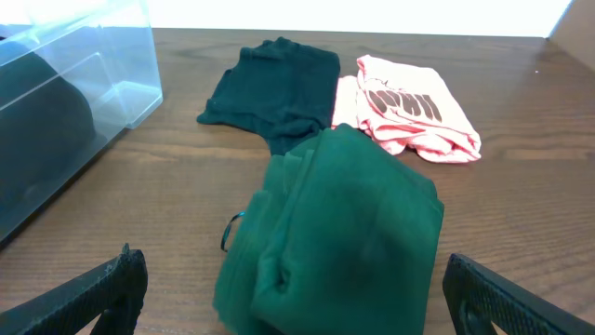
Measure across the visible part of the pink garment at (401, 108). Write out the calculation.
Physical size ≈ 15.7 cm
Endpoints: (336, 95), (470, 123)
Size in pixels = √((470 − 336)² + (123 − 95)²) = 137 px
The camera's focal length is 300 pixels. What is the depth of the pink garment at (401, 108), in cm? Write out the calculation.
Distance from the camera = focal length × physical size ÷ size in pixels = 300 × 15.7 ÷ 137 = 34.4 cm
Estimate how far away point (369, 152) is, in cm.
21.9
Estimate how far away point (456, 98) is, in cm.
42.0
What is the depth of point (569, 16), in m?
0.549
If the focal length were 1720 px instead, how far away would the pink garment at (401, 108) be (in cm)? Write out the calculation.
Distance from the camera = focal length × physical size ÷ size in pixels = 1720 × 15.7 ÷ 137 = 197.1 cm
